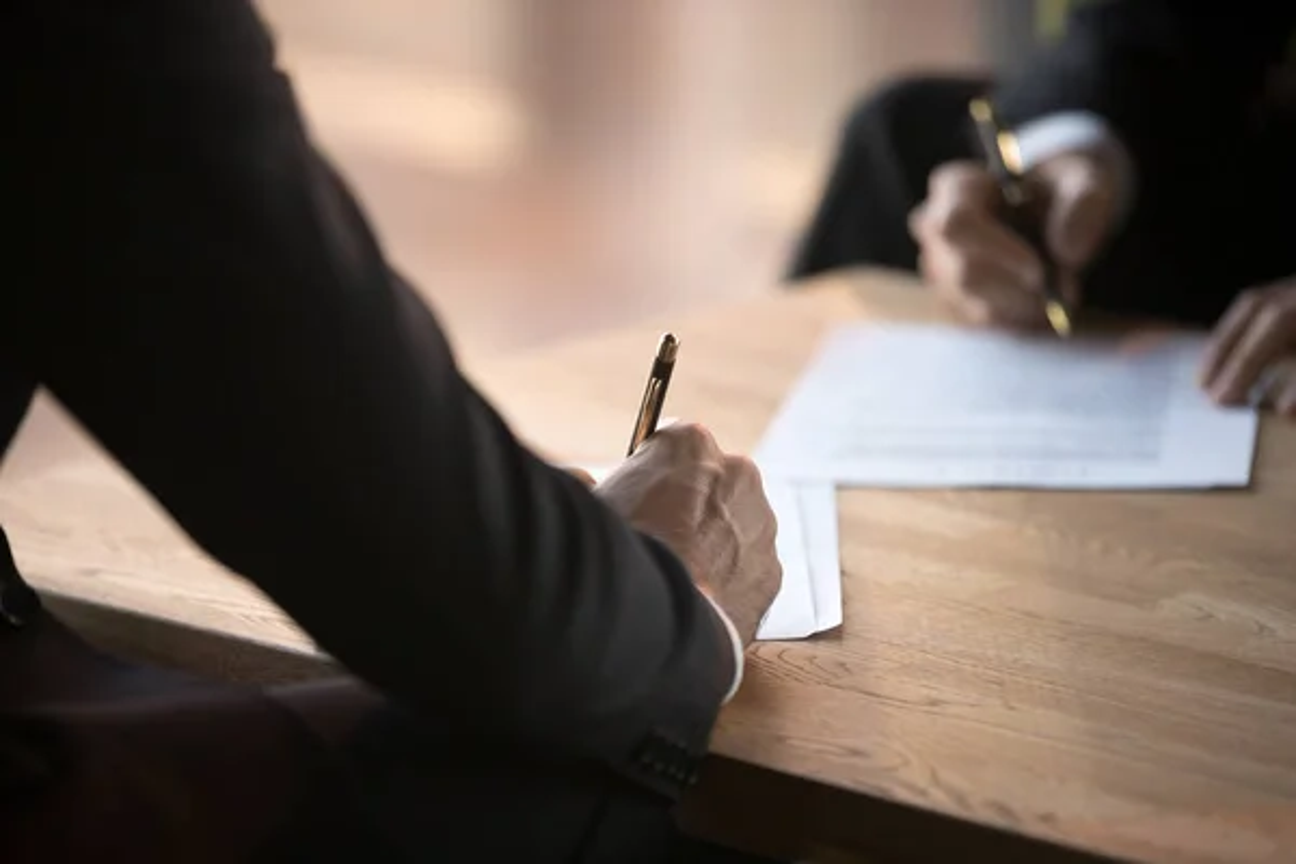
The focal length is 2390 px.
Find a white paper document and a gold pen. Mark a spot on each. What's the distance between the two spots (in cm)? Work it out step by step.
White paper document: at (1009, 413), depth ≈ 127.5 cm
Gold pen: at (1020, 206), depth ≈ 144.3 cm
Difference across the image ≈ 13.0 cm
Depth difference = 144.3 - 127.5 = 16.8 cm
Total distance = √(difference across the image² + depth difference²) = √(13.0² + 16.8²) = 21.2 cm
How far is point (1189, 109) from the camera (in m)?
1.55
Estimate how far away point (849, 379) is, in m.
1.33
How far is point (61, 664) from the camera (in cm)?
102.6
